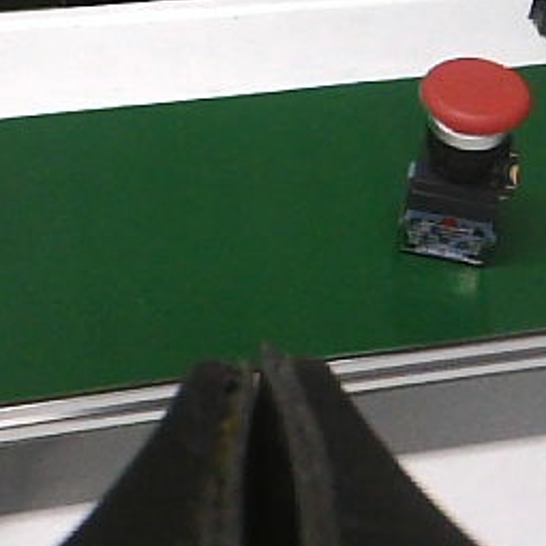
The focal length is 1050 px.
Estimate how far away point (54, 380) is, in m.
0.363
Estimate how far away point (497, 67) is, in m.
0.365
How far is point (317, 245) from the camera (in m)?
0.409
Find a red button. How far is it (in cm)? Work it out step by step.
Location: (472, 95)
Edge pixels: (422, 96), (529, 96)
Size in pixels = 529 − 422 = 107 px
True size ≈ 3.6 cm
Distance from the camera = focal length × true size ÷ size in pixels = 1050 × 3.6 ÷ 107 = 35.3 cm
